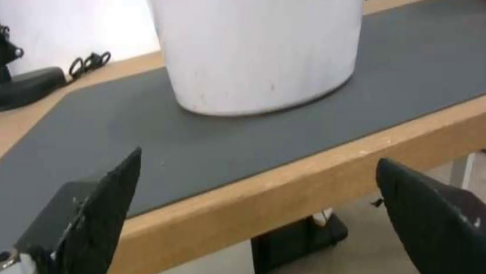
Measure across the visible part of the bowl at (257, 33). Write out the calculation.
Physical size ≈ 18.9 cm
Edges: (156, 33), (359, 33)
Size in the image = 359 − 156 = 203 px
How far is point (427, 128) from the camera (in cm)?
20.7
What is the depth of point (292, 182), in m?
0.19
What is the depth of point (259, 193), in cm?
18.4
